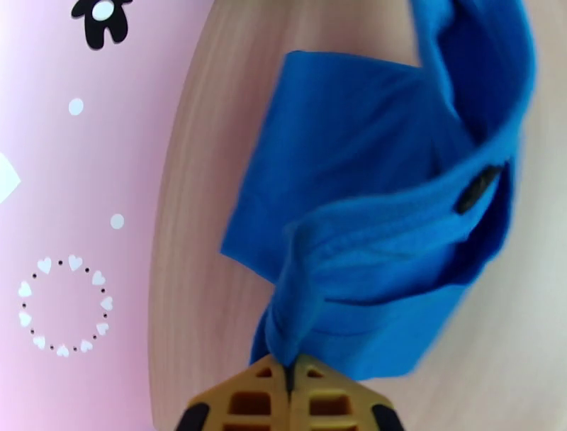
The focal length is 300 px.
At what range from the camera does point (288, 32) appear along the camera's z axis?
0.967ft

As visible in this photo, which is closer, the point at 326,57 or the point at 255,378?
the point at 255,378

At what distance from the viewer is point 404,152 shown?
21.4 centimetres

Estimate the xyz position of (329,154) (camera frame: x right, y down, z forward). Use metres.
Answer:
(0.036, -0.057, 0.250)

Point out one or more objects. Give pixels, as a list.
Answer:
- blue shirt [368,213]

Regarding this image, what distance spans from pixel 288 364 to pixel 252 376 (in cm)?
1.2

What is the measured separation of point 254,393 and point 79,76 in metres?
0.391

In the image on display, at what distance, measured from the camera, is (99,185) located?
1.101ft

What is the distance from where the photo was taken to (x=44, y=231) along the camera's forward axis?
0.912 ft

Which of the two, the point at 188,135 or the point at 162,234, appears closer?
the point at 188,135

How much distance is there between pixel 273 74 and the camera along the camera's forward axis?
305mm

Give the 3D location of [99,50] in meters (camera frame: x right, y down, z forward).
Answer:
(-0.244, -0.221, 0.271)

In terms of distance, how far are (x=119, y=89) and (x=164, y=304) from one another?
319 mm

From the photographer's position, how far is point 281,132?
27.5cm

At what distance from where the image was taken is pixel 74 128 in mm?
283

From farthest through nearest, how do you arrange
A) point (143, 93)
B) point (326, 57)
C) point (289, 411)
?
1. point (143, 93)
2. point (326, 57)
3. point (289, 411)

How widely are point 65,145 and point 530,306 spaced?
20.13 inches

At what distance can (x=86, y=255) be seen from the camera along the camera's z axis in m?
0.339
